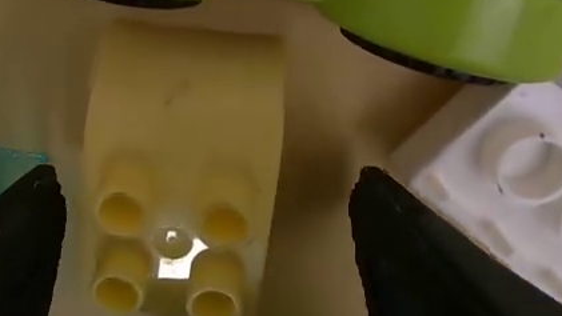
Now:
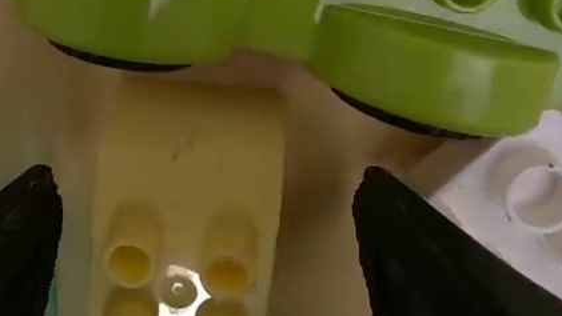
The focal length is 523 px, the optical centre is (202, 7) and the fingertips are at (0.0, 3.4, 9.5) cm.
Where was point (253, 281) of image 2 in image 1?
[251, 230]
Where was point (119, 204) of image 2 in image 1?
[110, 152]
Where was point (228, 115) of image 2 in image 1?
[228, 62]
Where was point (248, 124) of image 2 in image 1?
[249, 74]
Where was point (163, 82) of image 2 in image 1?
[159, 27]
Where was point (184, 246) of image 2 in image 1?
[179, 194]
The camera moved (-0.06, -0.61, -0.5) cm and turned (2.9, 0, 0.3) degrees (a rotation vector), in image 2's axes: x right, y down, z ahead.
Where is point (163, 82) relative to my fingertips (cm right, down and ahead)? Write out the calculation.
Match in image 1: (159, 27)
Lens distortion: small
Corrected for the turn = (159, 27) rotated by (-2.9, 0, -0.3) degrees = (159, 54)
Disparity in y = 54 − 82 = -28 px
Pixels from centre = 54 − 7 = 47 px
Depth = (focal length × move down − pixels from centre × move ahead) / disparity = (523 × (-0.61) − 47 × (-0.5)) / (-28) = (-319.03 − (-23.5)) / (-28) = -295.53 / (-28) = 10.6 cm
Right of the camera = (x − centre x) × depth / focal length = (163 − 202) × 10.6 / 523 = -0.8 cm
Down from the camera = (y − centre y) × depth / focal length = (82 − 7) × 10.6 / 523 = 1.5 cm
Offset = (right, down, depth) − fingertips = (-0.8, 1.5, 10.6) − (0.0, 3.4, 9.5) = (-0.8, -1.9, 1.1) cm
Between the fingers? no
